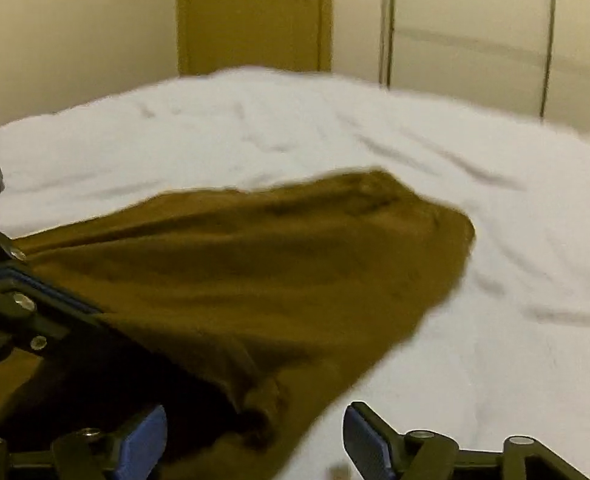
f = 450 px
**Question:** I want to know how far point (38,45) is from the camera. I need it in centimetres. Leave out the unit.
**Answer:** 158.8

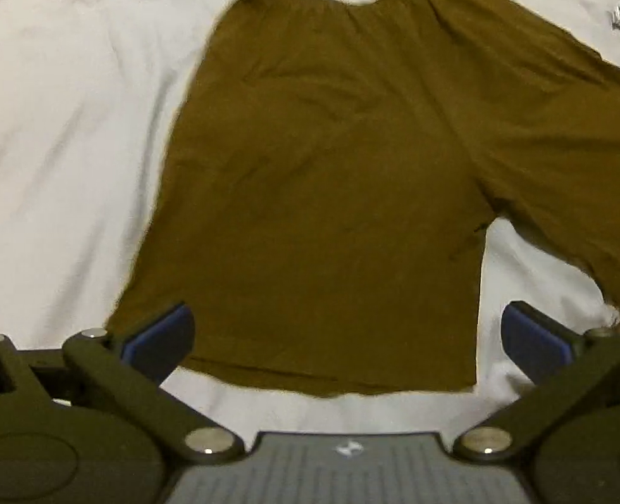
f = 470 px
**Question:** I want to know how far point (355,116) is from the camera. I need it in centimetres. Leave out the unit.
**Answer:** 40.0

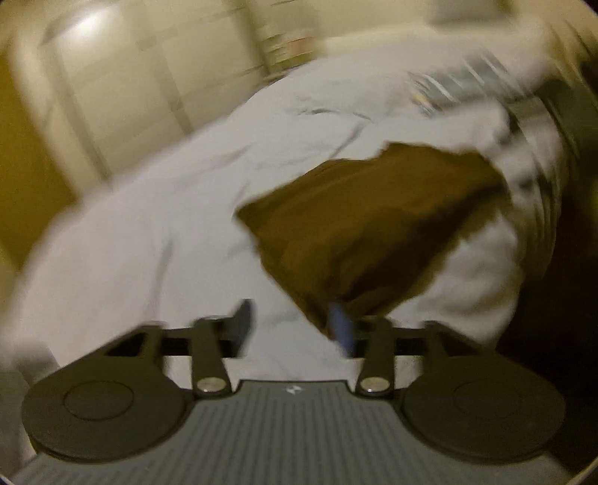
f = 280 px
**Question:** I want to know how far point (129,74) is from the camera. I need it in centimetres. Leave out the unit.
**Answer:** 158.9

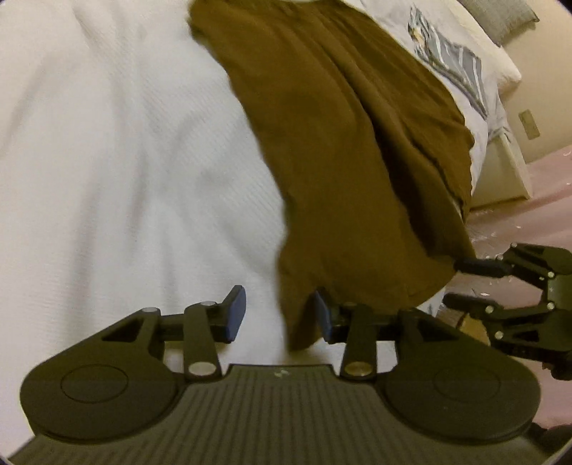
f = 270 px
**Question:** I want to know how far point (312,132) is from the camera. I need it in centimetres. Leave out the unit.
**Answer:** 20.6

